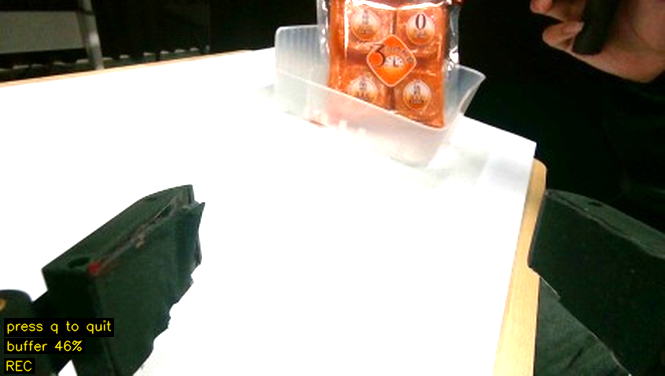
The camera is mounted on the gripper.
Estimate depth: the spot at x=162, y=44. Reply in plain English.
Close to 2.331 metres.
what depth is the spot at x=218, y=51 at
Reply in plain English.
That's 1.562 metres.
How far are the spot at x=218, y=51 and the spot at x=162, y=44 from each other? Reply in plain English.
It comes to 1.068 metres.
